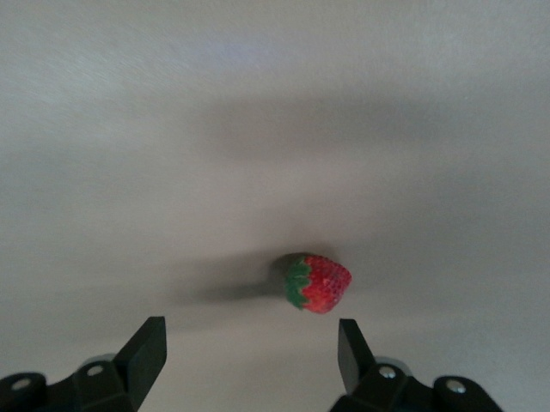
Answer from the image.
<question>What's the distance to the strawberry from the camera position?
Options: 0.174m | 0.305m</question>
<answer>0.174m</answer>
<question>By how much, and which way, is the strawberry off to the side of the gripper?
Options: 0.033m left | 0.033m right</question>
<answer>0.033m right</answer>
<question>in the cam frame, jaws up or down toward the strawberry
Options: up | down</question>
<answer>up</answer>
